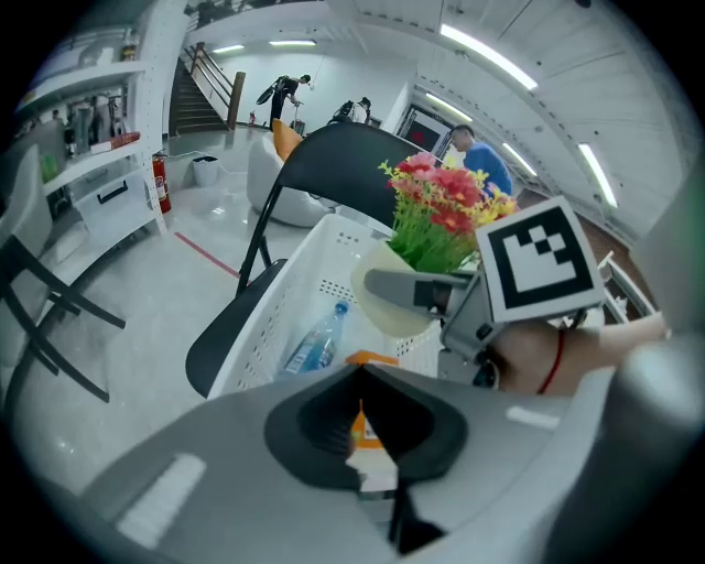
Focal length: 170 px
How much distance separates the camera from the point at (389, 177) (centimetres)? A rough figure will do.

30 centimetres

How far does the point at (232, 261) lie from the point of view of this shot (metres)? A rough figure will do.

0.83 metres

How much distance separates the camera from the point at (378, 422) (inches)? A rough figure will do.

3 inches

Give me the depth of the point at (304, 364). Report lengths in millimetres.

230 millimetres

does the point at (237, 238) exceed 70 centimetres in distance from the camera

Yes

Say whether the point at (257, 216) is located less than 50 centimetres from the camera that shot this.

No

